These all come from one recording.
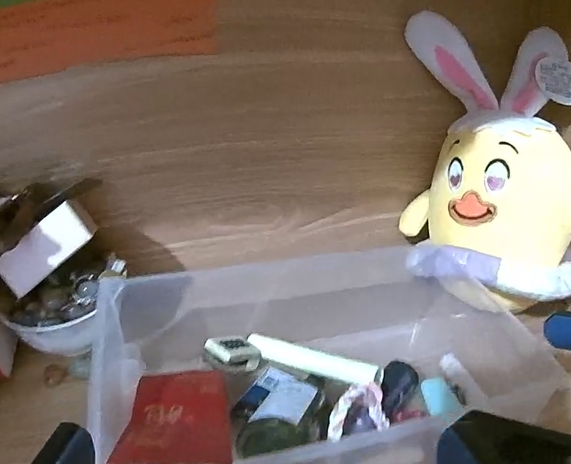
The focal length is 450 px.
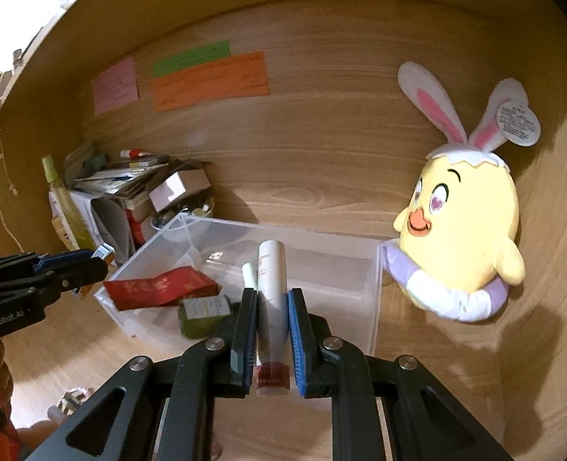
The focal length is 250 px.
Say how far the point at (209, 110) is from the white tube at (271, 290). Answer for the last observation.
12.3 inches

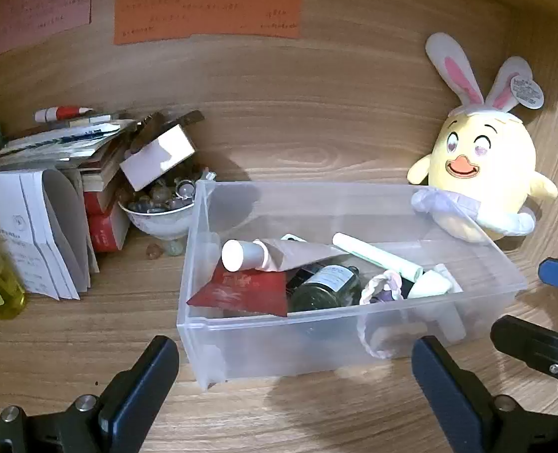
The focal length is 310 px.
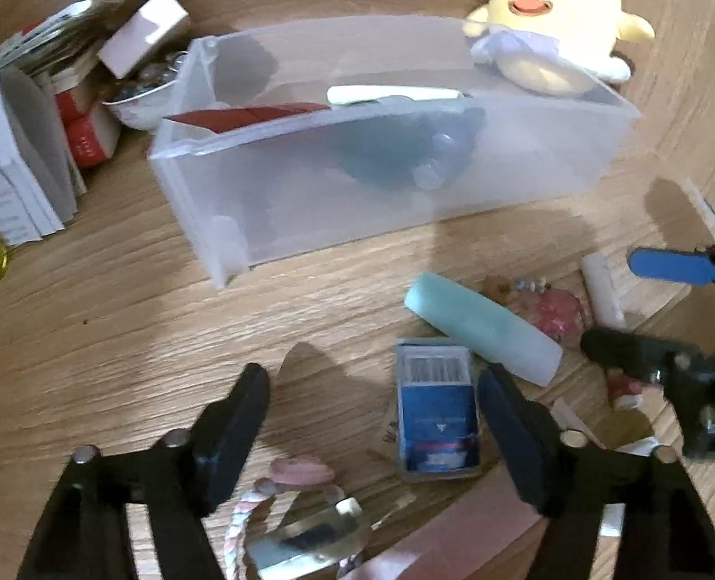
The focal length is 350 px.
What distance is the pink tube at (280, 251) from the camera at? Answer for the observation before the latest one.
9.6 inches

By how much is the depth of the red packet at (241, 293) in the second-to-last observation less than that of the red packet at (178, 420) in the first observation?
1.3 inches

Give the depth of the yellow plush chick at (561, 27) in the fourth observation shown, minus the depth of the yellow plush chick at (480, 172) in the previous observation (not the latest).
-3.6 inches

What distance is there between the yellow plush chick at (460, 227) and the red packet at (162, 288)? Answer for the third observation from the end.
11.8 inches

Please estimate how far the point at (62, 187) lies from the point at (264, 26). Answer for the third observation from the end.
15.5 inches

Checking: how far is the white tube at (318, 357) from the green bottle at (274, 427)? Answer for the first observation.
3.3 inches

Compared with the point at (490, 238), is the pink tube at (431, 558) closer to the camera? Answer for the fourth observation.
Yes

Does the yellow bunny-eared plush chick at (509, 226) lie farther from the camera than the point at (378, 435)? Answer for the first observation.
Yes

